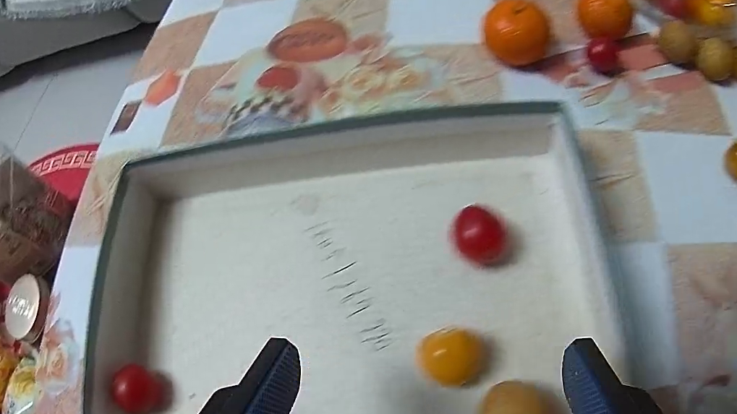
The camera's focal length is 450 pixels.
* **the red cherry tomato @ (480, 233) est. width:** 2.3 centimetres
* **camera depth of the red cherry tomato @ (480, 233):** 16.9 centimetres
